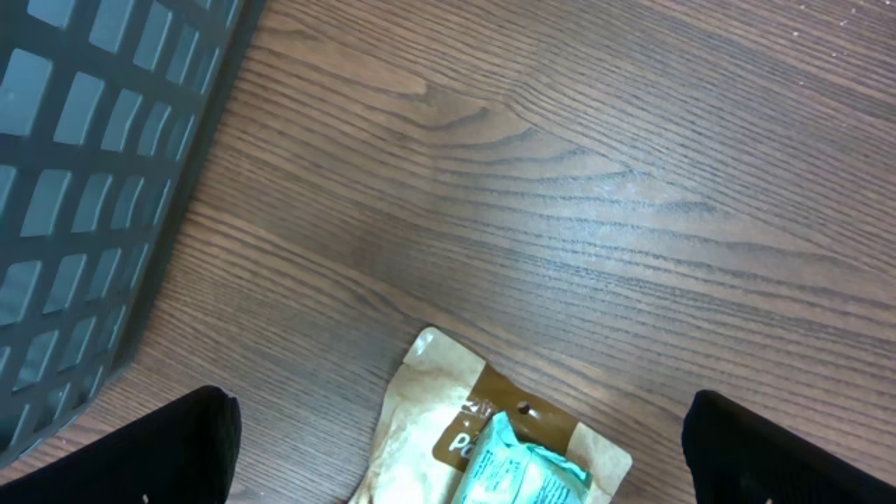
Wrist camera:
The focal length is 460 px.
How far must the end effector travel sideways and vertically to aim directly at the teal packet at (518, 473)?
1. left by 1 inch, then up by 6 inches 2. right by 1 inch, then down by 6 inches 3. right by 1 inch, then up by 6 inches 4. left by 1 inch, then down by 6 inches
-> 2.
How far forward is the teal packet at (518, 473), measured from the fingertips along where the gripper points?
-> 4 inches
